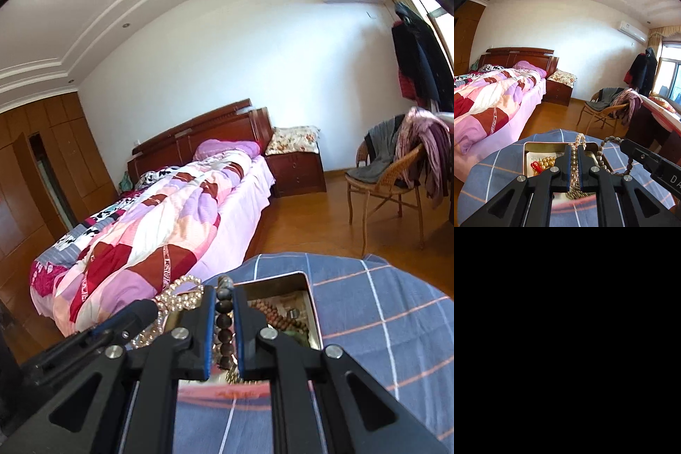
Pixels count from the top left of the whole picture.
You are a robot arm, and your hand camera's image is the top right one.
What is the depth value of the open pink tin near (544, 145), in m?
0.251
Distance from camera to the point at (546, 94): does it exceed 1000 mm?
Yes
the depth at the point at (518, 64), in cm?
173.9
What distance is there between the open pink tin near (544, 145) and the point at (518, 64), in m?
2.008
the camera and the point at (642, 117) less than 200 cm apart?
Yes
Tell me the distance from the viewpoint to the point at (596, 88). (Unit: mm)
2438
